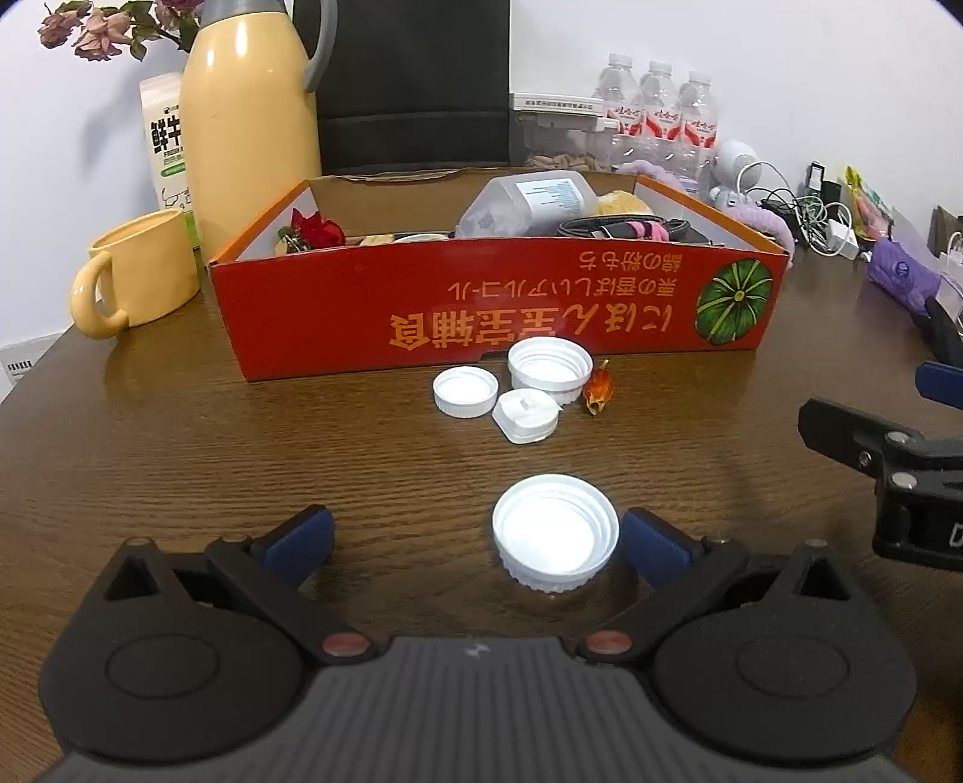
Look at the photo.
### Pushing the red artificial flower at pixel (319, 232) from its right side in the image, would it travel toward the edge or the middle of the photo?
The edge

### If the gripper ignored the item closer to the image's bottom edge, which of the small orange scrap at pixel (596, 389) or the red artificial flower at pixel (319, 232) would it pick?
The red artificial flower

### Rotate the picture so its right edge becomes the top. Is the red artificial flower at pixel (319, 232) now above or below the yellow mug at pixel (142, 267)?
Above

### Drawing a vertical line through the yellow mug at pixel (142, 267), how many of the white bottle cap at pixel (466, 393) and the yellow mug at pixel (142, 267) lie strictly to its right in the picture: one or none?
One

